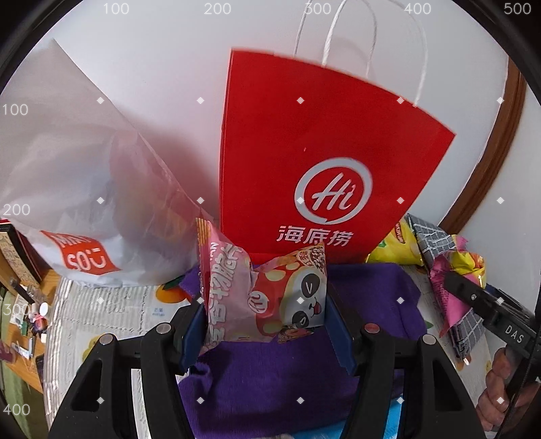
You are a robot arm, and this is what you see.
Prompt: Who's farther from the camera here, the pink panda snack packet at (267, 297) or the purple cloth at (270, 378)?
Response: the purple cloth

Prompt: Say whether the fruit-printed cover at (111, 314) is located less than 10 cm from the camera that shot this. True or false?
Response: false

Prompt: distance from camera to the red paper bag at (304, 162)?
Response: approx. 17.2 cm

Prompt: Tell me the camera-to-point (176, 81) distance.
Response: approx. 18.6 cm

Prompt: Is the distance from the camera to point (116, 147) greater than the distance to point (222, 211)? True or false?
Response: false

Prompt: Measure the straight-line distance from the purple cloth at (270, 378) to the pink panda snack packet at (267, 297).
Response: approx. 18.1 cm

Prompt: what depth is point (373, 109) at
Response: approx. 13.1 cm

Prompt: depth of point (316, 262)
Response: approx. 10.5 cm

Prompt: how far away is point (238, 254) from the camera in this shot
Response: approx. 9.7 cm

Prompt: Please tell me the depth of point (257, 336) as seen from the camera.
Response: approx. 9.1 cm

